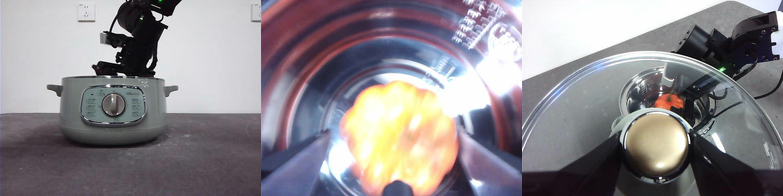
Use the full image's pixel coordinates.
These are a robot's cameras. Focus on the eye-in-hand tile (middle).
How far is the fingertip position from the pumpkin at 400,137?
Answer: roughly 30 mm
